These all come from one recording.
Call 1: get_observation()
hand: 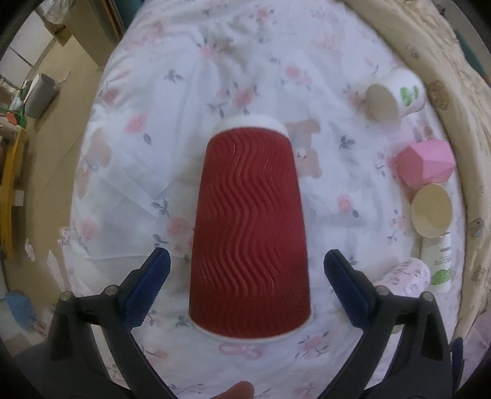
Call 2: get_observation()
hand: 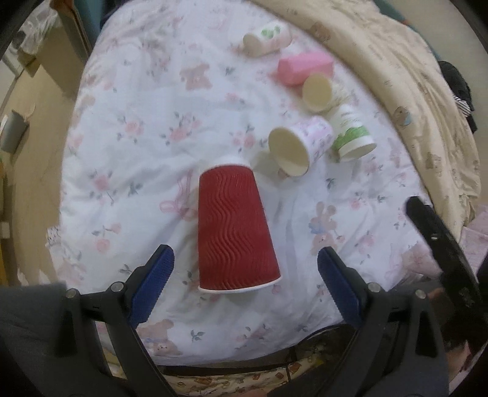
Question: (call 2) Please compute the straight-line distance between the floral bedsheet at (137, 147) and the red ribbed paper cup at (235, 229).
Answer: ~17.1 cm

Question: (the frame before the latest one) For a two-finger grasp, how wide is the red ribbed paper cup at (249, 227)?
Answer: ~6.3 cm

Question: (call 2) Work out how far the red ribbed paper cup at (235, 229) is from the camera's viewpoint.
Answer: ~16.2 cm

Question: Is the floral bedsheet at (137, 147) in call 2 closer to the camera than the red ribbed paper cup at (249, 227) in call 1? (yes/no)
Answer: no

